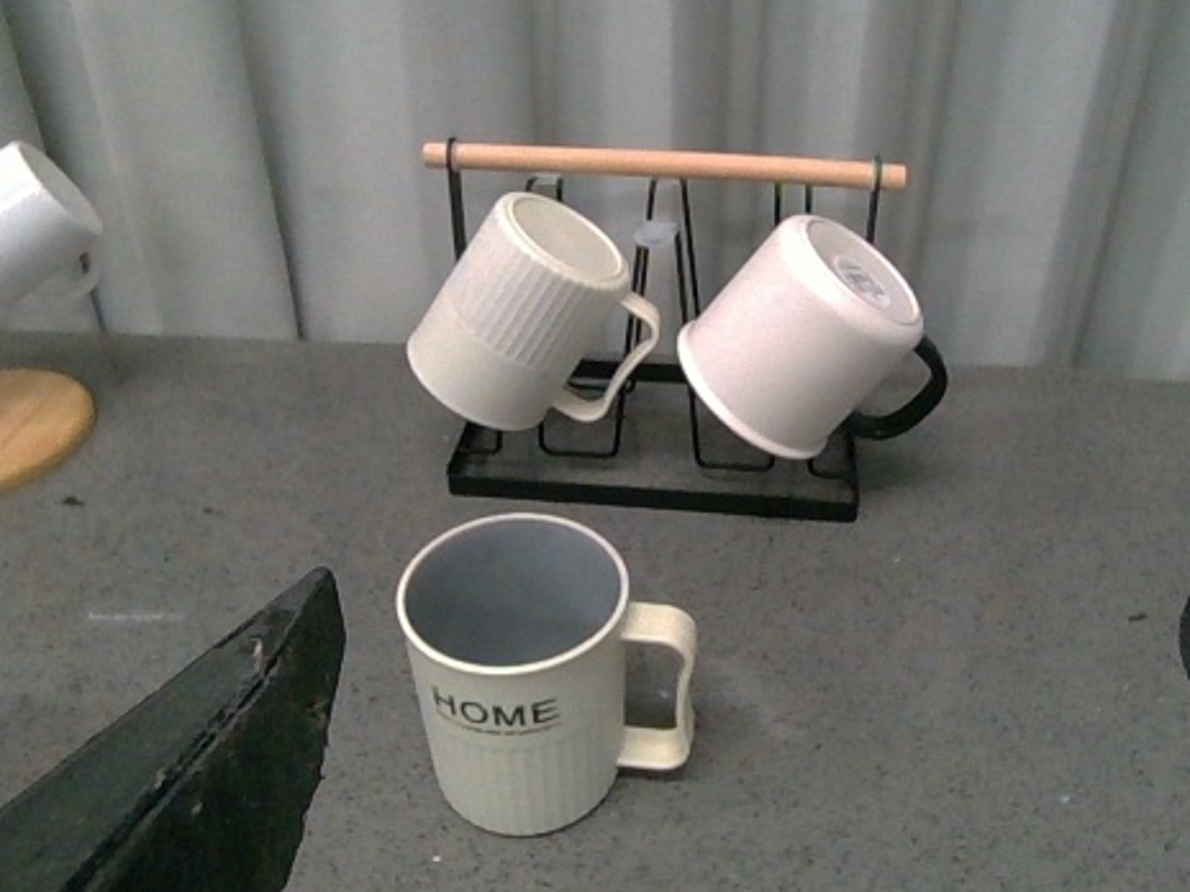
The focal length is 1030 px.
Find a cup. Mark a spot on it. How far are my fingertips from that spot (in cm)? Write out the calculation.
Where the fingertips would meet: at (738, 595), depth ≈ 10.0 cm
Cup: at (516, 611), depth ≈ 42.9 cm
Ahead = object depth - fingertip depth = 42.9 - 10.0 = 32.9 cm
Right of the fingertips ≈ -6.7 cm
Down from the fingertips ≈ 8.1 cm
Total distance = √(ahead² + right² + down²) = √(32.9² + (-6.7)² + 8.1²) = 34.5 cm
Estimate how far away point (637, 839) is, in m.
0.390
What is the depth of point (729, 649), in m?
0.474
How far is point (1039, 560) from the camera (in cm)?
52.8
